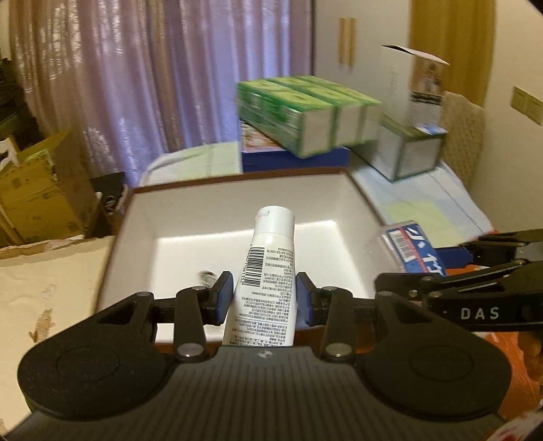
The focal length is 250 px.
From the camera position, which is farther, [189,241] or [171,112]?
[171,112]

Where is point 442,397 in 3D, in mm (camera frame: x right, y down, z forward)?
(39, 40, 35)

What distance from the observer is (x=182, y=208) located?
373 millimetres

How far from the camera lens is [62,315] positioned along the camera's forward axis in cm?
52.6

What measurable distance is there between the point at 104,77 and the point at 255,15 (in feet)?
2.800

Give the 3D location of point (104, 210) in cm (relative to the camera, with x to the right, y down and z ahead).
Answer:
(-82.8, -3.7, 110.3)

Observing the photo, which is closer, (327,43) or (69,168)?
(69,168)

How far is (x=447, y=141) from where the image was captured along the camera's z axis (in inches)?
26.66

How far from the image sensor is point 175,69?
1.072 m

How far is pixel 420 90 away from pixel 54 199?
3.911 feet

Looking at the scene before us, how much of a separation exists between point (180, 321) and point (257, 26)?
1.371 meters

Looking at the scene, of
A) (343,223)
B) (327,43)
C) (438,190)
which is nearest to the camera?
(343,223)

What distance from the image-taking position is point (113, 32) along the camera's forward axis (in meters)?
0.848

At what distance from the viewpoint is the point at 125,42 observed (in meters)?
0.910

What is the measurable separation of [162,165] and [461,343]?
65.1cm

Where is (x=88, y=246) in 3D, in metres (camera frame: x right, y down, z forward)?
(-0.625, 0.101, 0.725)

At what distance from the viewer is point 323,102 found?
15.92 inches

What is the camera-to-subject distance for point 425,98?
1.443 ft

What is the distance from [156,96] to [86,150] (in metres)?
0.585

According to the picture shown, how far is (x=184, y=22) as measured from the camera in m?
0.925

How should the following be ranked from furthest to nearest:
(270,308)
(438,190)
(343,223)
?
1. (438,190)
2. (343,223)
3. (270,308)

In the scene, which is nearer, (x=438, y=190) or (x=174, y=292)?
(x=174, y=292)

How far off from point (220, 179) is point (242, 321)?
0.258 metres
